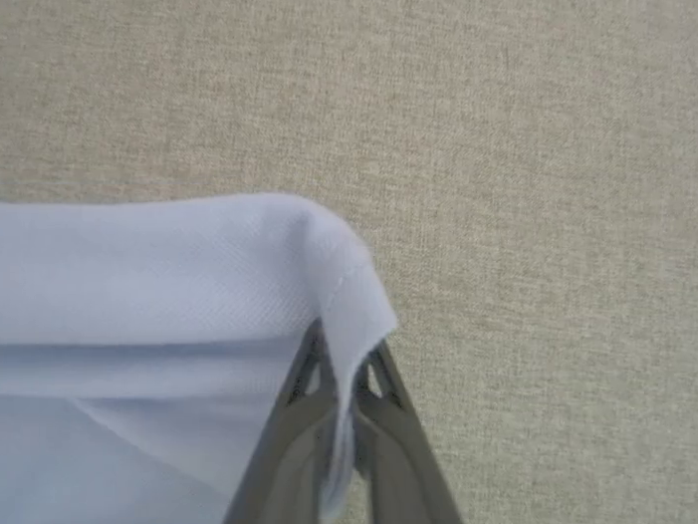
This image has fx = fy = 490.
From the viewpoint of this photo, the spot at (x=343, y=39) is 18.3 cm away.
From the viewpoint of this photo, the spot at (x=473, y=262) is 16.6 cm away.
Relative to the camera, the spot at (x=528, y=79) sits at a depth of 18.7 cm.
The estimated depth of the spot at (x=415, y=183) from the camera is 17.1 cm.
